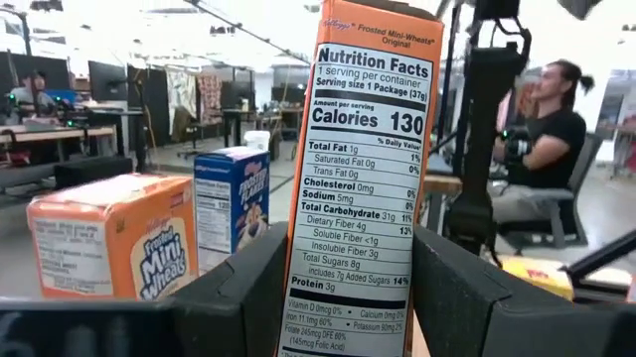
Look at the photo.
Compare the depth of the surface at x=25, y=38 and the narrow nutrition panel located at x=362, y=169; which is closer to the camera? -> The narrow nutrition panel located at x=362, y=169.
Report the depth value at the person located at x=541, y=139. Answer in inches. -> The depth is 69.8 inches.
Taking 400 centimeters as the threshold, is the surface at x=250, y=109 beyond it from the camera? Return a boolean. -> True
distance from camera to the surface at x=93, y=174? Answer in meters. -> The camera is 2.831 meters from the surface at x=93, y=174.
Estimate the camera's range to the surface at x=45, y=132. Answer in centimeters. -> Maybe 268.6 centimeters.
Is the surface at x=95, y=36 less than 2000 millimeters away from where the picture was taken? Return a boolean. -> False
